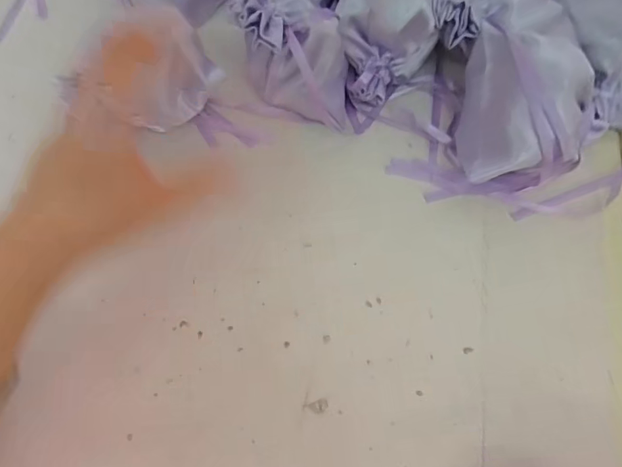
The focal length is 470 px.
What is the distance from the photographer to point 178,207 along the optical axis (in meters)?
0.35

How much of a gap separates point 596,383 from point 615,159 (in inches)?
7.16

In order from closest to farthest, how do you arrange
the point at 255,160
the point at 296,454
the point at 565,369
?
the point at 296,454 → the point at 565,369 → the point at 255,160

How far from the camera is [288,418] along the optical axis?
1.004ft

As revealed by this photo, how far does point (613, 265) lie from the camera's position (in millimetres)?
358

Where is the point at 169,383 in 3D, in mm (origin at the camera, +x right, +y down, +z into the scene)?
(-94, 100, 308)

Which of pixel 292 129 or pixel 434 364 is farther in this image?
pixel 292 129

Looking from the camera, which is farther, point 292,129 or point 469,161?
point 292,129

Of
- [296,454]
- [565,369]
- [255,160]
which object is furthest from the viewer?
[255,160]

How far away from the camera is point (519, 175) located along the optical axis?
37.1 cm

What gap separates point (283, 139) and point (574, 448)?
0.973 ft

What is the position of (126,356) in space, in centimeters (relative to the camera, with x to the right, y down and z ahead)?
(-12.5, 8.3, 31.2)

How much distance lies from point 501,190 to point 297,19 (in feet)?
0.65

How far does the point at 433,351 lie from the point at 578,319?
107mm

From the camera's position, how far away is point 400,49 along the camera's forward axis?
0.37m

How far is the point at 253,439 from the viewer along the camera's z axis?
0.983 feet

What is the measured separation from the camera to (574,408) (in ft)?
1.04

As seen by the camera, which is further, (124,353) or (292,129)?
(292,129)

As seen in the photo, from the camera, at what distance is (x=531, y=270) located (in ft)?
1.16

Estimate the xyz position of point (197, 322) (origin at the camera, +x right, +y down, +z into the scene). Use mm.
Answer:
(-80, 62, 326)

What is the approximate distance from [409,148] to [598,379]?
21.2 centimetres

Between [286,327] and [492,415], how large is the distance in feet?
0.48

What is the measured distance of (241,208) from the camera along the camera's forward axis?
0.36 metres
